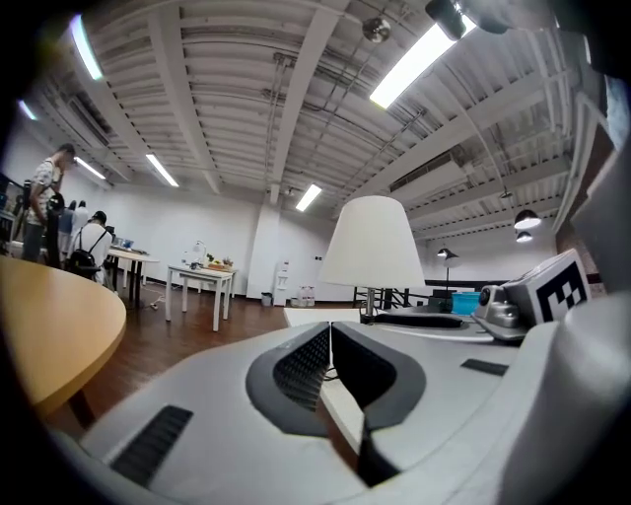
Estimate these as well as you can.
### Is the spot at (312, 259) farther from the camera than the spot at (413, 150), or is it the other way around?
spot at (312, 259)

### So how far away from us is the spot at (227, 262) in this picture, in meters? Digits only.
2.98

### What's the depth to the spot at (225, 317), in meters? Digits only.
1.87

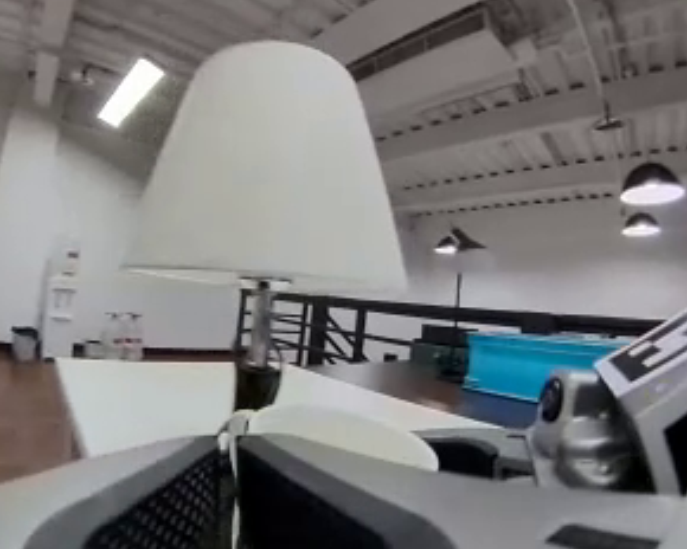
### Is the spot at (261, 17) farther from the camera than the spot at (347, 216), or is it the other way around?
spot at (261, 17)

### So how far away from us is the spot at (330, 15) in this picture, in meters? Digits only.
2.21

### What's the depth to the spot at (103, 140), in meters? Digits only.
2.98

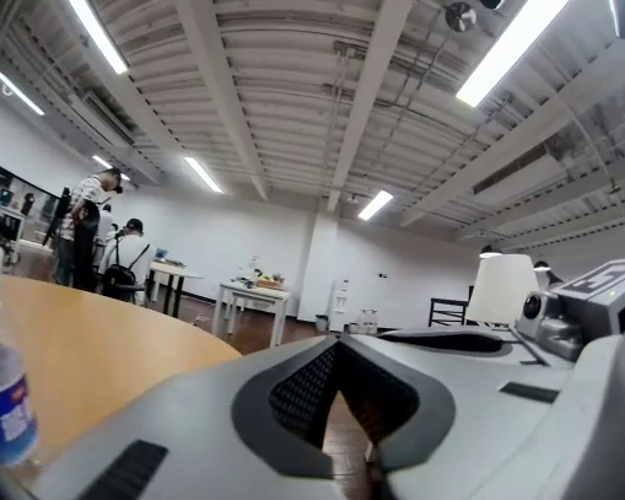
### Is the spot at (399, 76) farther from the camera than the spot at (420, 159), or is it the other way around?
spot at (420, 159)

### So how far away from us is the spot at (294, 86) in this picture, in meters? Digits only.
1.58

### What's the depth to the spot at (361, 156), in meters? Digits only.
2.52

